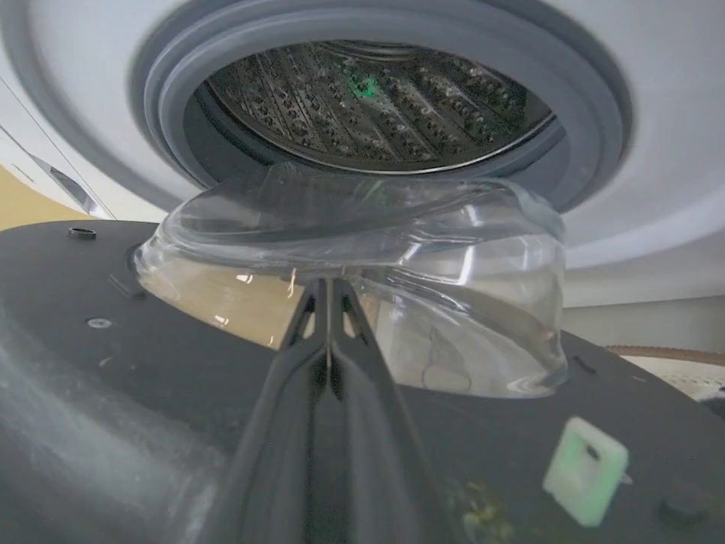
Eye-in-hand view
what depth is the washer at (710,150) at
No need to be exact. That's 0.21 m.
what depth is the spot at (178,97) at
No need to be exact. That's 0.20 m.
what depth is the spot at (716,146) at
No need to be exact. That's 0.21 m.
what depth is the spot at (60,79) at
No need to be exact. That's 0.20 m.
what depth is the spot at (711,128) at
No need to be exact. That's 0.20 m.
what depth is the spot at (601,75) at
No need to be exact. That's 0.17 m.
